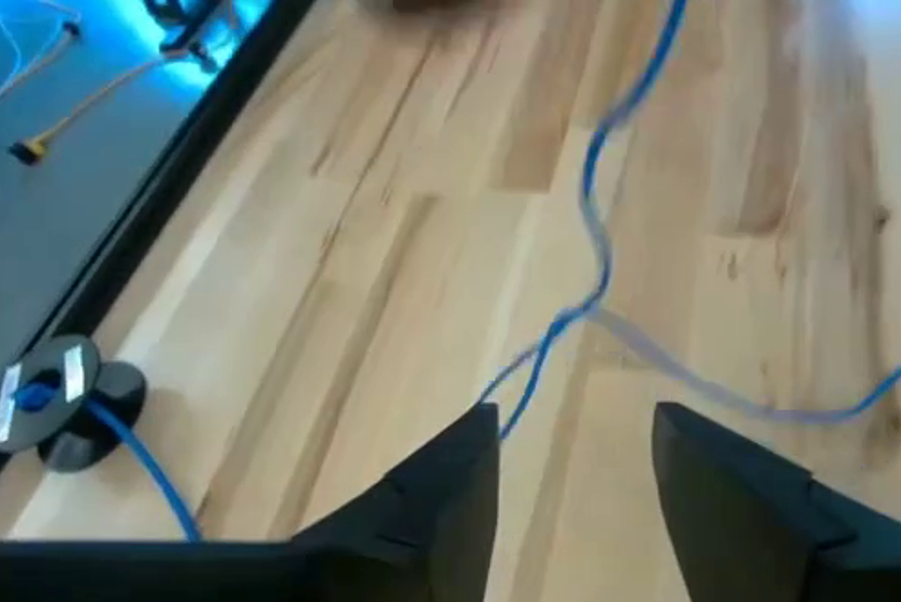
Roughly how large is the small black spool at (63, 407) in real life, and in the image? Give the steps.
True size: about 7.4 cm
Edges: (3, 371), (118, 440)
Size in the image = sqrt((118 - 3)^2 + (440 - 371)^2) = 134 px
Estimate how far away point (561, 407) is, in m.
0.270
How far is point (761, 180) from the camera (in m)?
0.310
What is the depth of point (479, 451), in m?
0.084
